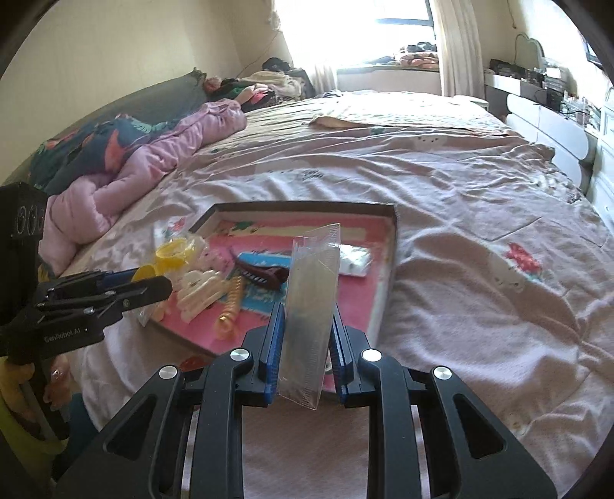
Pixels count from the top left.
bedspread pixel = <460, 214>
closer one (the surface at <251, 421>, the surface at <329, 285>) = the surface at <329, 285>
the surface at <283, 334> distance from lens = 114 mm
